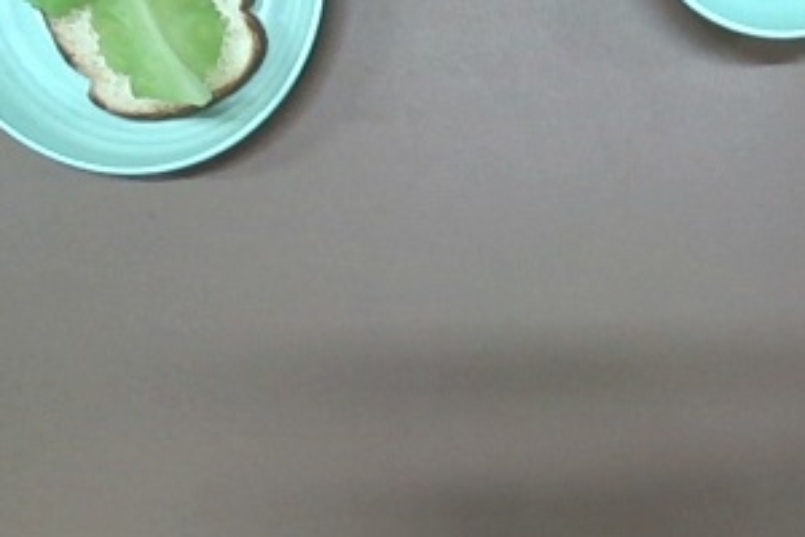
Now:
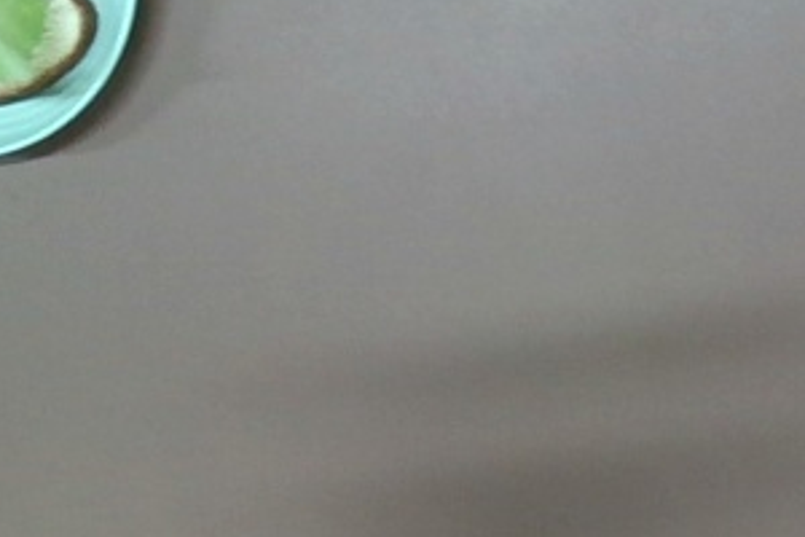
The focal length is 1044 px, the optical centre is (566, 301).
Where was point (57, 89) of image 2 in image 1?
[215, 112]
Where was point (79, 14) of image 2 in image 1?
[251, 40]
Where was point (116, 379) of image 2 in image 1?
[230, 415]
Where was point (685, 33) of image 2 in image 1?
out of view
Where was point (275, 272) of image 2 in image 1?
[411, 325]
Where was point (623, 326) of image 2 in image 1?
[762, 423]
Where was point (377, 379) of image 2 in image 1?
[500, 447]
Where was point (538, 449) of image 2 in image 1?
out of view
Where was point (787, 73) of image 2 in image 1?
out of view
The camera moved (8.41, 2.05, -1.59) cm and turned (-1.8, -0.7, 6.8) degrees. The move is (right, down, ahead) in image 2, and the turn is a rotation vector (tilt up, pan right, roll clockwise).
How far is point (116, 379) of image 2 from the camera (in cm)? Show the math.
In image 1: (230, 415)
Lens distortion: small
Without the rotation = (230, 415) rotated by (1.8, 0.7, -6.8) degrees = (259, 420)
Disparity in x = 259 - 116 = 143 px
Pixels from centre = 259 - 566 = -307 px
Depth = (focal length · move right - pixels from centre · move ahead) / disparity = (1044 · 8.41 - (-307) · (-1.59)) / 143 = (8780.04 - 488.13) / 143 = 8291.91 / 143 = 58.0 cm
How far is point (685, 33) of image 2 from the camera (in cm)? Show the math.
In image 1: out of view, so can't triangulate
Estimated depth ≈ 52.9 cm
